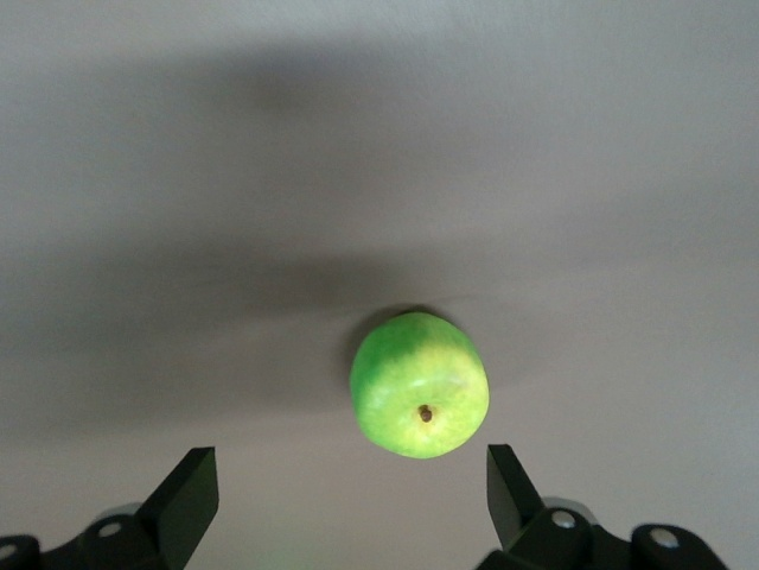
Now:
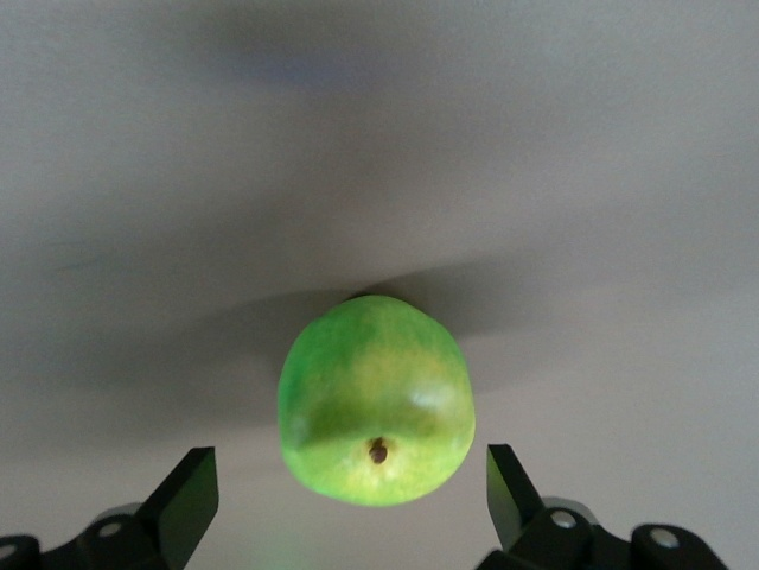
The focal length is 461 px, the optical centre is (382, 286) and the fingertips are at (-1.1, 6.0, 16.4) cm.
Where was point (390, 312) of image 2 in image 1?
[433, 322]
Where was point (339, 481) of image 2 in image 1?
[398, 435]
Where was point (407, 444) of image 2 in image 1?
[446, 409]
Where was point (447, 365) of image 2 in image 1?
[472, 357]
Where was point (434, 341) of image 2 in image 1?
[463, 341]
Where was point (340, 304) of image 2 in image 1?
[395, 317]
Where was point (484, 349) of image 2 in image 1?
[495, 353]
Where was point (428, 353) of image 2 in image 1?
[461, 348]
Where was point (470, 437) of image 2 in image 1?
[485, 409]
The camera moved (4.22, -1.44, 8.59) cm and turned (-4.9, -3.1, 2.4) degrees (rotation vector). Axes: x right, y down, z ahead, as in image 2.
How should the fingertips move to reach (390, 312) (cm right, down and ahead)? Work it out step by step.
In image 1: (433, 322)
Lens distortion: small
With the camera's turn undone = (433, 322) rotated by (4.9, 3.1, -2.4) degrees = (459, 280)
Shift in x = 459 - 390 = 69 px
Pixels from centre = 459 - 382 = 77 px
Depth = (focal length * move right - pixels from centre * move ahead) / shift = (461 * 4.22 - 77 * 8.59) / 69 = (1945.42 - 661.43) / 69 = 1283.99 / 69 = 18.6 cm
Right of the camera = (x - centre x) * depth / focal length = (390 - 382) * 18.6 / 461 = 0.3 cm
Down from the camera = (y - centre y) * depth / focal length = (312 - 286) * 18.6 / 461 = 1.0 cm
Offset = (right, down, depth) - fingertips = (0.3, 1.0, 18.6) - (-1.1, 6.0, 16.4) = (1.4, -5.0, 2.2) cm
Between the fingers? no
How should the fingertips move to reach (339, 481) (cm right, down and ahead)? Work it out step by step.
In image 1: (398, 435)
Lens distortion: small
With the camera's turn undone = (398, 435) rotated by (4.9, 3.1, -2.4) degrees = (428, 392)
Shift in x = 428 - 339 = 89 px
Pixels from centre = 428 - 382 = 46 px
Depth = (focal length * move right - pixels from centre * move ahead) / shift = (461 * 4.22 - 46 * 8.59) / 89 = (1945.42 - 395.14) / 89 = 1550.28 / 89 = 17.4 cm
Right of the camera = (x - centre x) * depth / focal length = (339 - 382) * 17.4 / 461 = -1.6 cm
Down from the camera = (y - centre y) * depth / focal length = (481 - 286) * 17.4 / 461 = 7.4 cm
Offset = (right, down, depth) - fingertips = (-1.6, 7.4, 17.4) - (-1.1, 6.0, 16.4) = (-0.5, 1.4, 1.0) cm
Between the fingers? maybe
